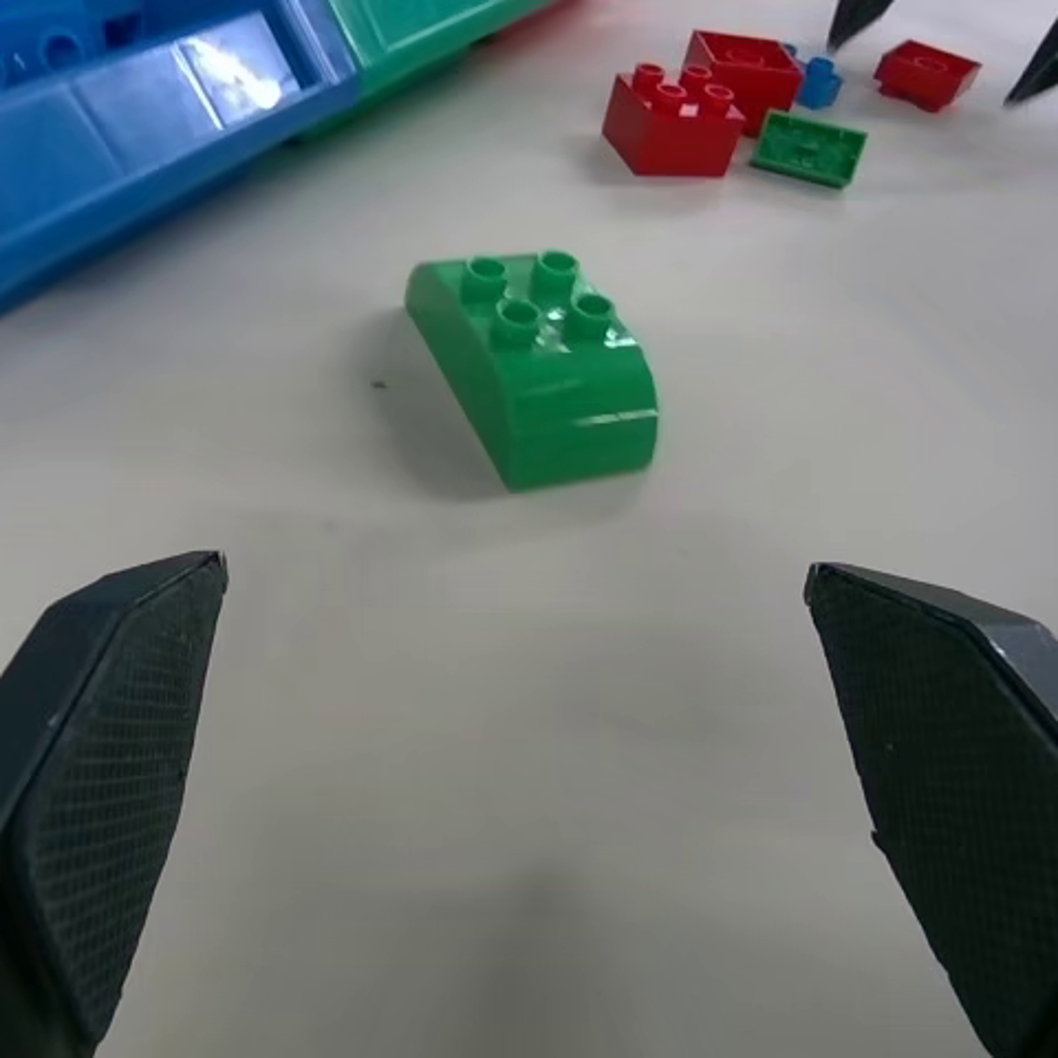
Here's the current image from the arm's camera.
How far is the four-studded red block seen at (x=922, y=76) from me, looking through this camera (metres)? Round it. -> About 0.31 m from the camera.
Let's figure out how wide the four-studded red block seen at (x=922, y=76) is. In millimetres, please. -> It's about 20 mm across.
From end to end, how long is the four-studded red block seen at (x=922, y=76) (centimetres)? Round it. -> 3 cm.
